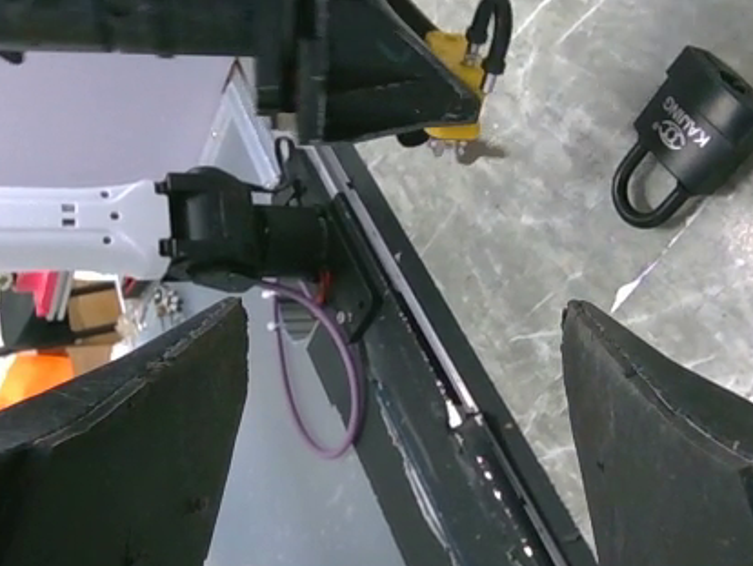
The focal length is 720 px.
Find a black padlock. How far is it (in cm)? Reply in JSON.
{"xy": [704, 121], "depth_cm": 32.4}
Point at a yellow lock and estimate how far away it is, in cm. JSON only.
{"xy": [450, 48], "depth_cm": 33.3}
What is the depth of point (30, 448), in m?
0.073
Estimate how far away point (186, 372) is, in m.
0.110
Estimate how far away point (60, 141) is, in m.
0.780
